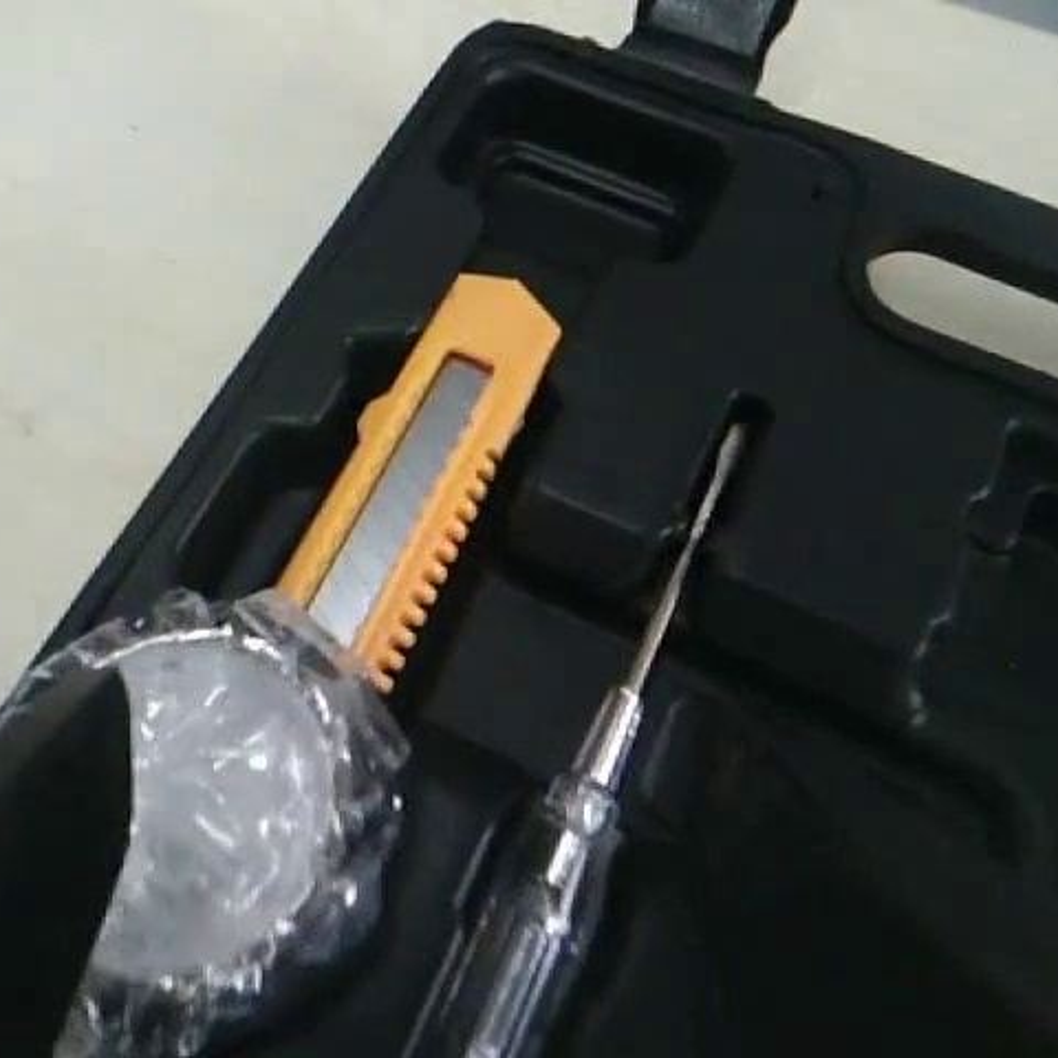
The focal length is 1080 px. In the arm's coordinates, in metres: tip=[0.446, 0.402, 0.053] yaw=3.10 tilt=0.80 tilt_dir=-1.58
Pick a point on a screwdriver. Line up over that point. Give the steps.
Screwdriver: pixel (512, 964)
Spot straight below the gripper: (399, 848)
Error right in the picture ~ 0.016 m
Error up in the picture ~ -0.016 m
Picture right, in the arm's axes = (cos(yaw), sin(yaw)) = (cos(3.10), sin(3.10)) = (-0.999, 0.042)
Picture up, in the arm's axes = (-sin(yaw), cos(yaw)) = (-0.042, -0.999)
Move = error right * picture right + error up * picture up = 0.016 * (-0.999, 0.042) + (-0.016) * (-0.042, -0.999) = (-0.015, 0.017) m
Target = tip + move = (0.446, 0.402) + (-0.015, 0.017) = (0.431, 0.419) m
Length of the move = sqrt((-0.015)**2 + 0.017**2) = 0.023 m
Already lined up (within 0.02 m)? 0.023 >= 0.02, so no
